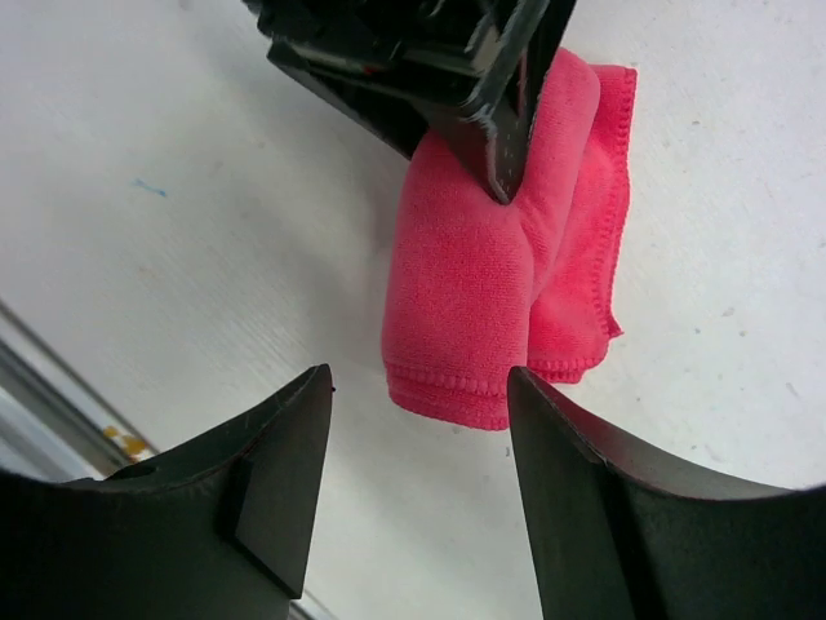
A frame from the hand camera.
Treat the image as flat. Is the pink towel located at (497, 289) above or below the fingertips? In the image, the pink towel located at (497, 289) is above the fingertips.
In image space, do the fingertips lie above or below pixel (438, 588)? In the photo, the fingertips are above pixel (438, 588).
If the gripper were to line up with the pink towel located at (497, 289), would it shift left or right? For the pink towel located at (497, 289), it's right.
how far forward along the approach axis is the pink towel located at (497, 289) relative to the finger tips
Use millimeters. About 45 mm along the axis.
